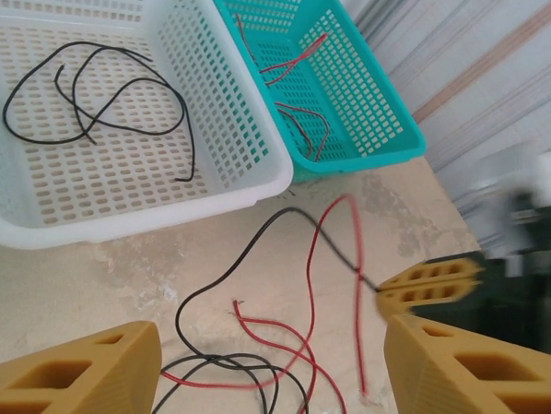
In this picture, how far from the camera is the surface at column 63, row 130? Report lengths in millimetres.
363
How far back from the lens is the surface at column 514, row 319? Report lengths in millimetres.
174
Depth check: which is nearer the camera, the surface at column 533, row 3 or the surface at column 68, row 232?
surface at column 68, row 232
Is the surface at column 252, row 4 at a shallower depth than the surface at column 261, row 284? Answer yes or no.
No.
